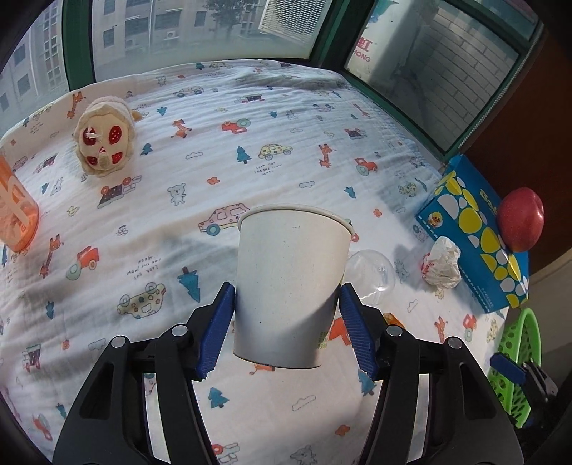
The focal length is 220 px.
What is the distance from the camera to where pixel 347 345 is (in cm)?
17.6

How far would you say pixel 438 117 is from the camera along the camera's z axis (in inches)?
30.07

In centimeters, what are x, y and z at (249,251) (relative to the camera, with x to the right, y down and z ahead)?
(-2.1, 1.1, 11.8)

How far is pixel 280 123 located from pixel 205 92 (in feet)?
0.522

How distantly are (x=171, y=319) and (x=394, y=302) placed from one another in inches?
8.54

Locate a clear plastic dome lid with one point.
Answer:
[372, 272]

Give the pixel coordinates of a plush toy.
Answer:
(104,138)

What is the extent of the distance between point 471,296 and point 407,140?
344mm

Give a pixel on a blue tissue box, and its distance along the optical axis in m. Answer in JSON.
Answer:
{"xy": [476, 236], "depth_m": 0.206}

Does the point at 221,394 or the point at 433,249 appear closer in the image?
the point at 221,394

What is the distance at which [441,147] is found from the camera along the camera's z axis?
0.435m

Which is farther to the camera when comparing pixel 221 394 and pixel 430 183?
pixel 430 183

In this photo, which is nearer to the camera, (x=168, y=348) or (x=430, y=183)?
(x=168, y=348)

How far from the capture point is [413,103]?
777 mm

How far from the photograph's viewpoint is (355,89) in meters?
0.490

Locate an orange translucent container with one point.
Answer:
(16,215)

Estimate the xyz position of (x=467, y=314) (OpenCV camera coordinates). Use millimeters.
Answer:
(255, 118, 219)

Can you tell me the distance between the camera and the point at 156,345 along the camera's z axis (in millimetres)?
62

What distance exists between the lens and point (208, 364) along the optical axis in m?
0.067

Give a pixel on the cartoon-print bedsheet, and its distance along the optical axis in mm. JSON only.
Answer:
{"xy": [250, 150], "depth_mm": 265}

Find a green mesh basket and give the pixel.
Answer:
[521,400]

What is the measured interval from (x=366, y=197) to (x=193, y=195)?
21.0cm

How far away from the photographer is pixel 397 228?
0.859ft
